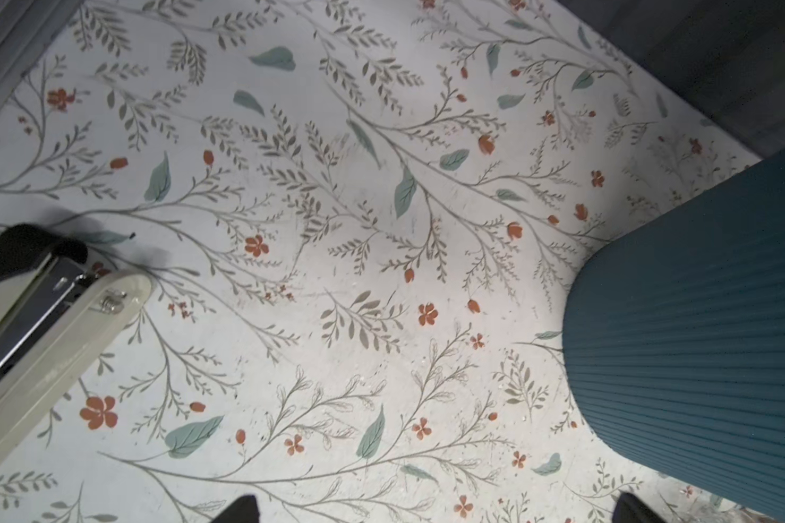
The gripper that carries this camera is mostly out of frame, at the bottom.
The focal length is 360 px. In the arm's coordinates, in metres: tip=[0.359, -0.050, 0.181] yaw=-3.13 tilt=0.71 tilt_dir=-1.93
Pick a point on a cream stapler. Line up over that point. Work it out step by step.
Cream stapler: at (31, 316)
Going straight down, the gripper lands at: (359, 435)
Error right in the picture: about -0.172 m
Error up in the picture: about 0.067 m
Picture right, in the arm's axes = (cos(yaw), sin(yaw)) = (cos(-3.13), sin(-3.13)) = (-1.000, -0.012)
Picture up, in the arm's axes = (-sin(yaw), cos(yaw)) = (0.012, -1.000)
Move = error right * picture right + error up * picture up = -0.172 * (-1.000, -0.012) + 0.067 * (0.012, -1.000) = (0.173, -0.065) m
New position = tip + move = (0.359, -0.050) + (0.173, -0.065) = (0.532, -0.115) m
Length of the move = sqrt(0.173^2 + (-0.065)^2) = 0.185 m
Lined up before the move (within 0.02 m)? 0.185 >= 0.02, so no
